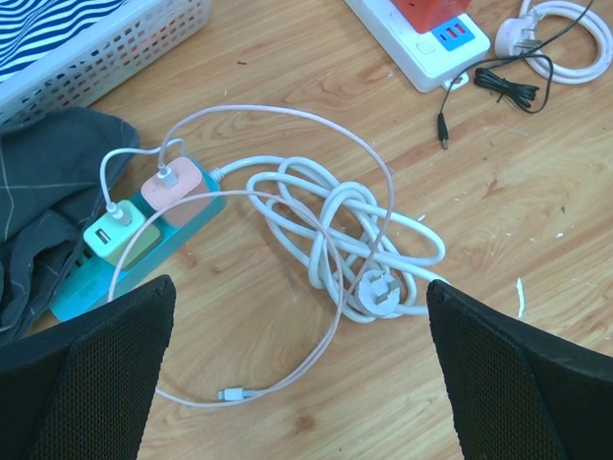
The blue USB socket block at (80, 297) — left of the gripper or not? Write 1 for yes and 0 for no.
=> 1
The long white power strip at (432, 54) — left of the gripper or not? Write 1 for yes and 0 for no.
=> 0
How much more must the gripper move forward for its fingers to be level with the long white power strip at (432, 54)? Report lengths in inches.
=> 11.7in.
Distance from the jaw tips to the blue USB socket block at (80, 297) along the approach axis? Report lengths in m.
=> 0.080m.
